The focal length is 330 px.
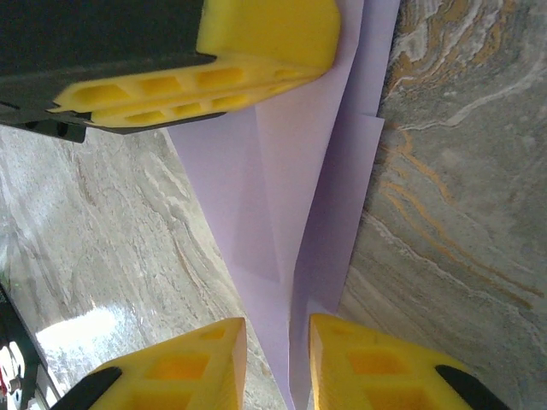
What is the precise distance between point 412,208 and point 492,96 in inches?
1.23

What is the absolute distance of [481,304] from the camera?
7.9 cm

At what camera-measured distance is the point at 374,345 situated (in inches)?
2.81

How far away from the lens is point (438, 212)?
0.273 feet

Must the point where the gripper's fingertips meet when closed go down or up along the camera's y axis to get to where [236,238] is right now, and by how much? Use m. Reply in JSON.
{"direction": "up", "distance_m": 0.023}

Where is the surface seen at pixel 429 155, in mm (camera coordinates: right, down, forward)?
(39, -12, 83)

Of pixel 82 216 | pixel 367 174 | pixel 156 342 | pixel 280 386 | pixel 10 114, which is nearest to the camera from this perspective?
pixel 10 114

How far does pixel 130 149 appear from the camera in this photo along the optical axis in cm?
16.6

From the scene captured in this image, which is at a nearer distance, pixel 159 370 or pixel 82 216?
pixel 159 370

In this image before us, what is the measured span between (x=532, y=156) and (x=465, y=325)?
42 mm

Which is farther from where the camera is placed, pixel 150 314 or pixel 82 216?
pixel 82 216

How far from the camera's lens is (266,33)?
0.063m

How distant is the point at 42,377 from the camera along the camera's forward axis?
0.935ft

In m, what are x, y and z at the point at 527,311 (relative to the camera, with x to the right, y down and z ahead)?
(0.057, 0.024, 0.074)

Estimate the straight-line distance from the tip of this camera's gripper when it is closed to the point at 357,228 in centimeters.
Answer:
3.7

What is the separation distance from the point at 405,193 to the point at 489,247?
0.075ft

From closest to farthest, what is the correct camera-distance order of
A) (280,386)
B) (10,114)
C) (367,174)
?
(10,114) → (367,174) → (280,386)

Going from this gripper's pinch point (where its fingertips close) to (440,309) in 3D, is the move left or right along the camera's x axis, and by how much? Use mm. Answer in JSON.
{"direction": "right", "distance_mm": 41}

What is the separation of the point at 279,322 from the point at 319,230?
0.124ft

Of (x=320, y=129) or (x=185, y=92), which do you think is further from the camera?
(x=320, y=129)

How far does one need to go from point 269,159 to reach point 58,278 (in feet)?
0.699

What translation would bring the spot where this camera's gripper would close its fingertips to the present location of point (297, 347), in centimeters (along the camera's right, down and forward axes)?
(0.6, 1.3, 1.9)

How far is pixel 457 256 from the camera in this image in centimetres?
8.1

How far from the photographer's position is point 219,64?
62mm

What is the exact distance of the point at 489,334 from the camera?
0.079 m

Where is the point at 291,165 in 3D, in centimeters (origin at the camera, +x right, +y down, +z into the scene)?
(0.5, -1.3, 10.5)

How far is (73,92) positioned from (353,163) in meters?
0.068
